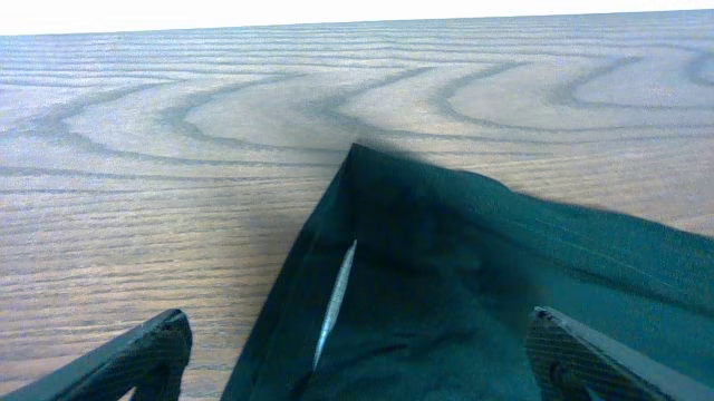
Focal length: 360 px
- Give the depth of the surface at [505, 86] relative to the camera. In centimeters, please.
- Depth: 30.5 cm.
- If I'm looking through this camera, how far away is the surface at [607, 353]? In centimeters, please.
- Its depth is about 7.2 cm.
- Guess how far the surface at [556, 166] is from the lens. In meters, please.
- That's 0.269 m.
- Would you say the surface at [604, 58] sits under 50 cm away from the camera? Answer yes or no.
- yes
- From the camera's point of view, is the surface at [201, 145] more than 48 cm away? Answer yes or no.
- no
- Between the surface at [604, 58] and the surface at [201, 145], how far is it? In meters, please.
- Roughly 0.357 m in a straight line.
